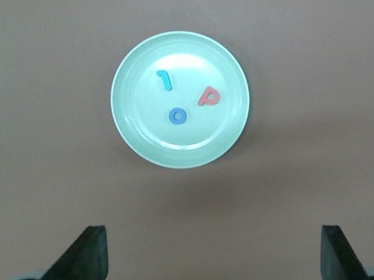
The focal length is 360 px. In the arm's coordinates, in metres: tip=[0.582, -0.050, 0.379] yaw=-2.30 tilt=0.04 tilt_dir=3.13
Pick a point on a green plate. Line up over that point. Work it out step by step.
Green plate: at (142, 132)
Spot straight below the gripper: (224, 108)
Gap right in the picture ~ -0.120 m
Gap up in the picture ~ -0.031 m
Picture right, in the arm's axes = (cos(yaw), sin(yaw)) = (cos(-2.30), sin(-2.30)) = (-0.666, -0.746)
Picture up, in the arm's axes = (-sin(yaw), cos(yaw)) = (0.746, -0.666)
Move = gap right * picture right + gap up * picture up = -0.120 * (-0.666, -0.746) + (-0.031) * (0.746, -0.666) = (0.057, 0.110) m
New position = tip + move = (0.582, -0.050) + (0.057, 0.110) = (0.639, 0.060) m
Distance to move = sqrt(0.057**2 + 0.110**2) = 0.124 m
Already lined up (within 0.02 m)? 0.124 >= 0.02, so no
